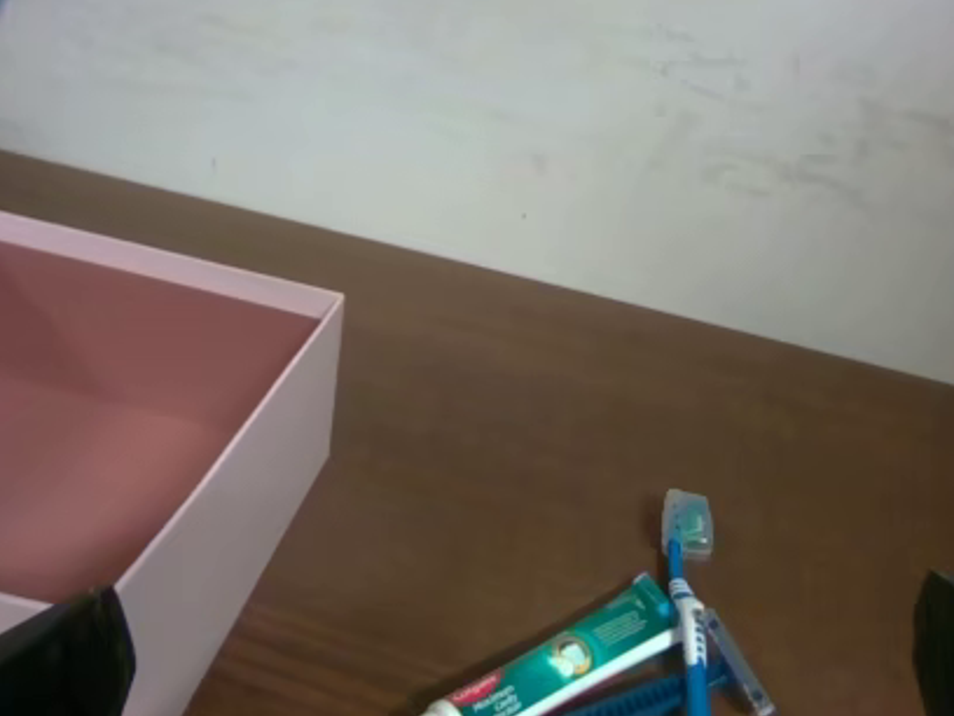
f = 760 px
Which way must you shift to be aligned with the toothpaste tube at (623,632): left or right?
right
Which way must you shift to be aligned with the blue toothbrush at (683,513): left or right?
right
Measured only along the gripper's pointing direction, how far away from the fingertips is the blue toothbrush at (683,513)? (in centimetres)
23.9 cm
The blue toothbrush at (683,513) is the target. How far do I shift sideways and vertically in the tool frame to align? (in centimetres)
9.3 cm to the right, then 16.0 cm down
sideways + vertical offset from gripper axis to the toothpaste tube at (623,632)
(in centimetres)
5.1 cm to the right, then 16.0 cm down
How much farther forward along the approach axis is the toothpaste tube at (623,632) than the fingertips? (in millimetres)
160 mm
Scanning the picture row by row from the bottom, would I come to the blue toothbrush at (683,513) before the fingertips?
no
